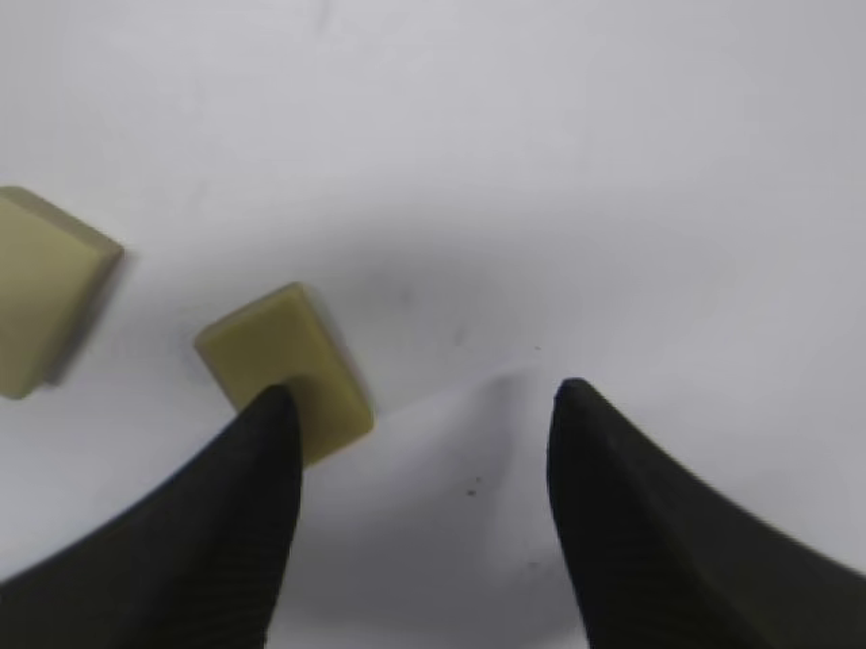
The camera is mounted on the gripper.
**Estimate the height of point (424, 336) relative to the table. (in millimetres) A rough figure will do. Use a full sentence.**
Measured up from the table, point (424, 336) is at 0 millimeters.

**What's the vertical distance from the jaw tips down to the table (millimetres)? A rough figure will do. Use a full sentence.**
The fingertips are 16 millimeters off the table.

